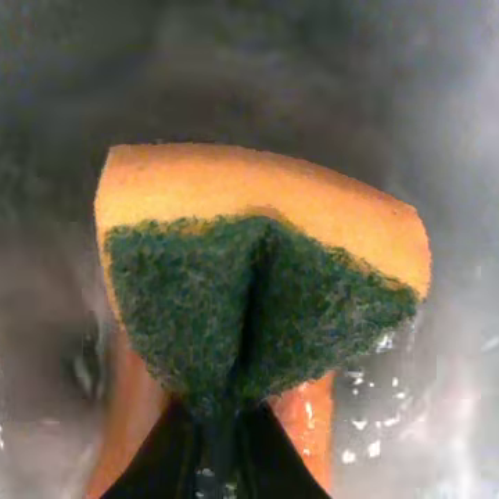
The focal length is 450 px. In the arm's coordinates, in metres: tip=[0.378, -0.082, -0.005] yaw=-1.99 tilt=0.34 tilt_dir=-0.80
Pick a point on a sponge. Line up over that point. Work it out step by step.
Sponge: pixel (255, 300)
Spot straight below the gripper: (213, 409)
Error right in the image ≈ 0.004 m
Error up in the image ≈ 0.029 m
Image right, in the arm's axes = (cos(yaw), sin(yaw)) = (cos(-1.99), sin(-1.99)) = (-0.407, -0.913)
Image up, in the arm's axes = (-sin(yaw), cos(yaw)) = (0.913, -0.407)
Move = error right × image right + error up × image up = 0.004 × (-0.407, -0.913) + 0.029 × (0.913, -0.407) = (0.025, -0.015) m
New position = tip + move = (0.378, -0.082) + (0.025, -0.015) = (0.403, -0.097) m
Distance to move = √(0.025² + (-0.015)²) = 0.029 m
Lined up to begin with (within 0.02 m)? 0.029 ≥ 0.02, so no
